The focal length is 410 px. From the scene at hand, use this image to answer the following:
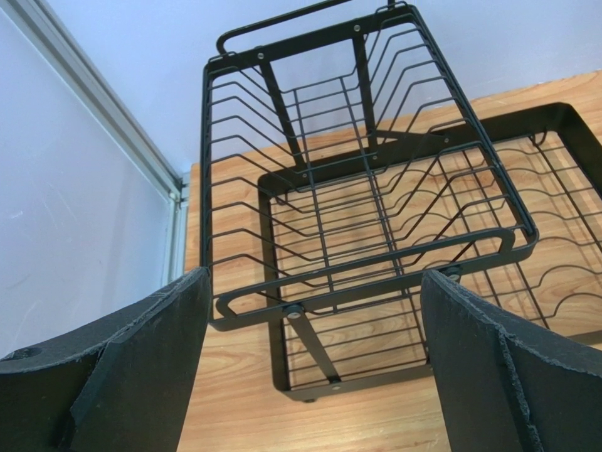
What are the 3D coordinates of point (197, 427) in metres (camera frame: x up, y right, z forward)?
(-0.227, -0.117, 0.460)

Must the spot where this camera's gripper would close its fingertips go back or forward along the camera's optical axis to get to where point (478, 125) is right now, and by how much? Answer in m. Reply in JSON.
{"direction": "forward", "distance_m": 0.128}

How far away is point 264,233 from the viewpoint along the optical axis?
20.15 inches

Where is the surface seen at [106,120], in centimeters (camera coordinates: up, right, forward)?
(14.3, -26.4, 56.2)

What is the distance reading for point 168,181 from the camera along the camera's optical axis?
26.87 inches

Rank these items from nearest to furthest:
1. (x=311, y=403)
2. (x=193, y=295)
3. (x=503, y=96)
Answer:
(x=193, y=295) → (x=311, y=403) → (x=503, y=96)

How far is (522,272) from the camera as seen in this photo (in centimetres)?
45.0

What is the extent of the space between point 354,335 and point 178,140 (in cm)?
40.2

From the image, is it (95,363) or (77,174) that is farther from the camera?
(77,174)

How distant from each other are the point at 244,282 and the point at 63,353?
1.556ft

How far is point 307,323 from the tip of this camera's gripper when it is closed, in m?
0.12

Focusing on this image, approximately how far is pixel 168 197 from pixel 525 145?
0.55 metres

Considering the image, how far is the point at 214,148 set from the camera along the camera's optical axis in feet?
2.17

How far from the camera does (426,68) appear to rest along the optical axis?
1.866 feet

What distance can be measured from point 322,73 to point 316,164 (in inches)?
5.04

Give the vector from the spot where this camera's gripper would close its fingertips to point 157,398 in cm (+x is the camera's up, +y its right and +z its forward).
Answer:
(-2.2, -4.1, -4.8)

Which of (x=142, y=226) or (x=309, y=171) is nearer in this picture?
(x=309, y=171)

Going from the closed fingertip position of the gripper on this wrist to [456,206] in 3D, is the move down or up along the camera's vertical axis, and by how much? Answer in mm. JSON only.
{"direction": "up", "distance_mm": 45}

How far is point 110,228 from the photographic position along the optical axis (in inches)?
21.14

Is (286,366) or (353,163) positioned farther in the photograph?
(353,163)

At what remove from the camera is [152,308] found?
0.10 metres

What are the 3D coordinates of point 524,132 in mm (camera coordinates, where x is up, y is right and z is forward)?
(125, 298, 530)

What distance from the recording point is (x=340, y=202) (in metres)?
0.58

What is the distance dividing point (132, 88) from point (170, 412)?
539 mm

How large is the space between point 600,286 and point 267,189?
418 mm

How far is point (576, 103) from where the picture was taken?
0.57m

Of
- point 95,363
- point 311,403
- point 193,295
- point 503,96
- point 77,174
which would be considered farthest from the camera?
point 503,96
